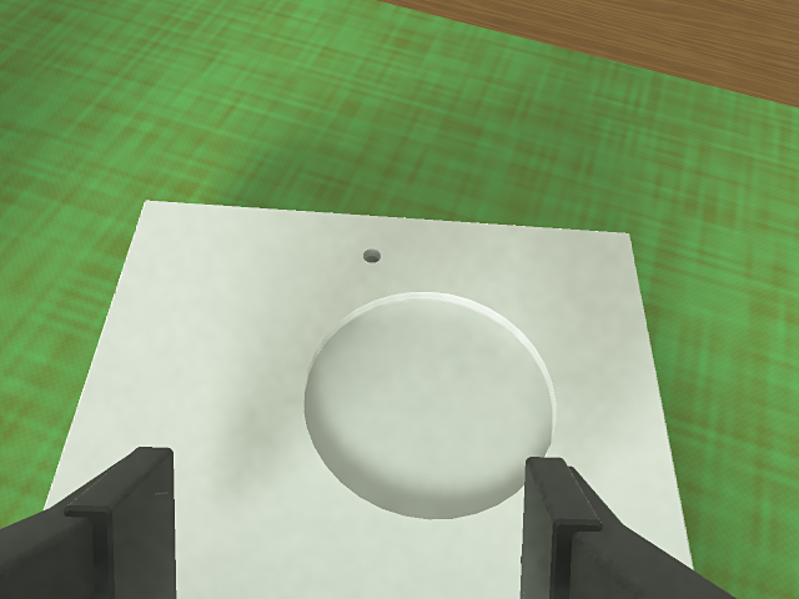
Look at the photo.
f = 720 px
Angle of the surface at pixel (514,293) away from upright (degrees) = 90 degrees
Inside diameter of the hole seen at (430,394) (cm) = 5 cm
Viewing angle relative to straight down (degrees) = 35 degrees
